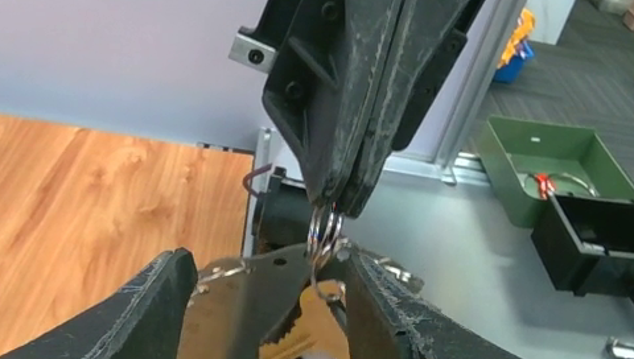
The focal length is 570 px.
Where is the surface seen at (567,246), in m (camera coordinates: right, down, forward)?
(0.310, 0.084, 0.736)

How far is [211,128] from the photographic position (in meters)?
0.900

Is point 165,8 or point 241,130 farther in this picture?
point 241,130

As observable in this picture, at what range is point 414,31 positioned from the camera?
0.549ft

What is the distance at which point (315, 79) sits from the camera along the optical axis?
0.669 ft

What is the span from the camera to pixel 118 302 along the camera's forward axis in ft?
0.338

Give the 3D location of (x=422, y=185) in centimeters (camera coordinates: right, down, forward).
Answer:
(15.6, 1.0, 88.0)

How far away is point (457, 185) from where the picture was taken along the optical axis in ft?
2.950

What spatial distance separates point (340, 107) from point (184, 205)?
60.6 cm

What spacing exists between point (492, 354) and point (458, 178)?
846 mm

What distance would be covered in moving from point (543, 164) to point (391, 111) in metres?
0.899

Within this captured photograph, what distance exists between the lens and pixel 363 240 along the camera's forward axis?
0.751 meters

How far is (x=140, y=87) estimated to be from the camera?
855 millimetres

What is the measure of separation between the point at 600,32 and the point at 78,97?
4.462 metres

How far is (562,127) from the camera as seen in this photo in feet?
3.184

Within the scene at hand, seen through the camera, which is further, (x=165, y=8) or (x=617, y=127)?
(x=617, y=127)

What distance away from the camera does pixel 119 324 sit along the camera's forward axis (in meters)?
0.092

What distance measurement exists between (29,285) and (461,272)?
51.5 cm

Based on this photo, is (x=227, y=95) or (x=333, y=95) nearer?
(x=333, y=95)

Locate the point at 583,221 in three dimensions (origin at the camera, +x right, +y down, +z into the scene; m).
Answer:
(0.366, 0.058, 0.820)

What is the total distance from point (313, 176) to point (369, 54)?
0.037 m

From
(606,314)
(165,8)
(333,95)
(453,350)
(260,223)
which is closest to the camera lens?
(453,350)

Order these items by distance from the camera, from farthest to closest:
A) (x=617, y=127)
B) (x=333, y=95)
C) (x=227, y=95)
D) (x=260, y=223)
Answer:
(x=617, y=127), (x=227, y=95), (x=260, y=223), (x=333, y=95)
